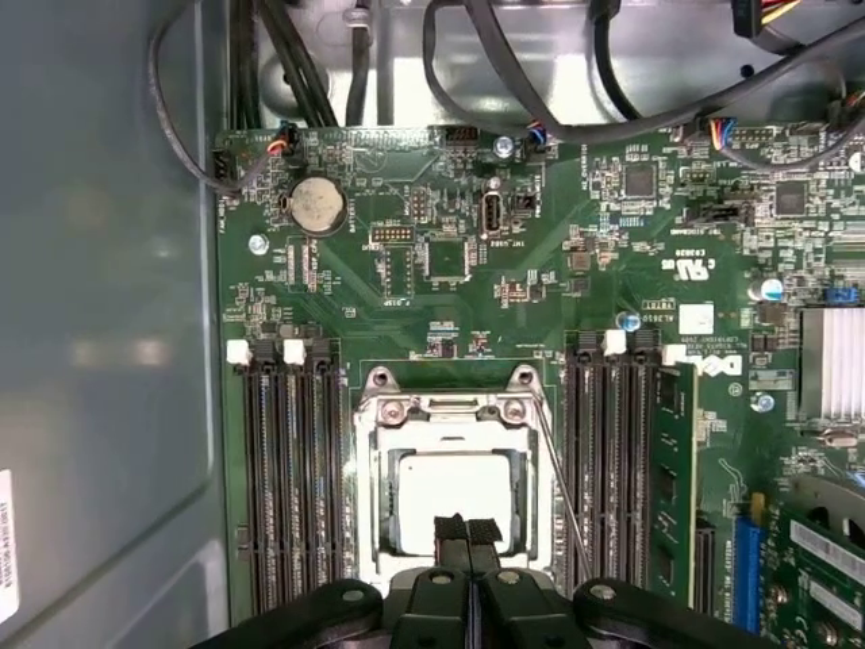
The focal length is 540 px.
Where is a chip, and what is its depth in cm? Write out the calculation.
Location: (791, 195)
Edge pixels: (790, 181), (790, 215)
Size in the image = 215 - 181 = 34 px
Physical size ~ 1.3 cm
Distance from the camera = focal length * physical size / size in the image = 540 * 1.3 / 34 = 20.6 cm
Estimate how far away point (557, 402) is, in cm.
20.7
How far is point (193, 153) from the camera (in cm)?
19.1
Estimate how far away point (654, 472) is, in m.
0.202
